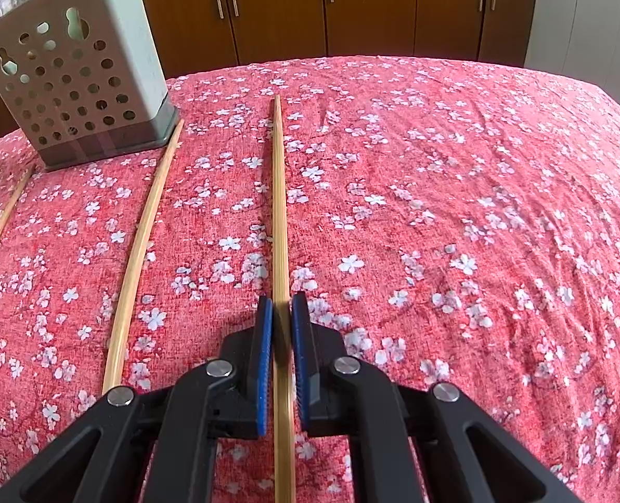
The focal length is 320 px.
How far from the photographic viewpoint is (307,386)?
73 mm

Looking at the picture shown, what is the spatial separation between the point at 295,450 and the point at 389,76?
0.999 ft

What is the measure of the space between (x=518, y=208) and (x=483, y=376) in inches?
4.20

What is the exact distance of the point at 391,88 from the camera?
0.252m

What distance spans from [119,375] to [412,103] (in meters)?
0.274

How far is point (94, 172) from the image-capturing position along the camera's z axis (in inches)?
7.96

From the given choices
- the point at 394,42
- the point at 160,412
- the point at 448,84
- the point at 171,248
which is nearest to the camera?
the point at 160,412

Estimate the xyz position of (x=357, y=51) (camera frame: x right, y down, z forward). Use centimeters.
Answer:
(23.0, -88.0, 122.1)

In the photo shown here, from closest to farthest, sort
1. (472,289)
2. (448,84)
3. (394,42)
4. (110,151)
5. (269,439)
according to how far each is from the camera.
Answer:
(269,439) → (472,289) → (110,151) → (448,84) → (394,42)

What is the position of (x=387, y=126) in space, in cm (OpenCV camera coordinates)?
(5.8, -8.9, 21.6)

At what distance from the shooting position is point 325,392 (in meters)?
0.072

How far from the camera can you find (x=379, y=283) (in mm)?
142

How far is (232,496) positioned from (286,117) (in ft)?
0.772

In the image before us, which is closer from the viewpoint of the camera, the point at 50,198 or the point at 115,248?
the point at 115,248

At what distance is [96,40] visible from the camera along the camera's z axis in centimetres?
13.4

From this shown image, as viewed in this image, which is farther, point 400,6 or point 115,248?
point 400,6

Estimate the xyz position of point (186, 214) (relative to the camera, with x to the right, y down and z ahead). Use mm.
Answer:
(-69, -20, 171)

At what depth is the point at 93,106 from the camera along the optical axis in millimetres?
174

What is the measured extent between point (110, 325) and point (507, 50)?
196.2 centimetres

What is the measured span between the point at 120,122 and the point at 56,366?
0.565 feet

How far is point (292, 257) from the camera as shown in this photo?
0.151 m

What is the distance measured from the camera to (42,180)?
20.4 cm
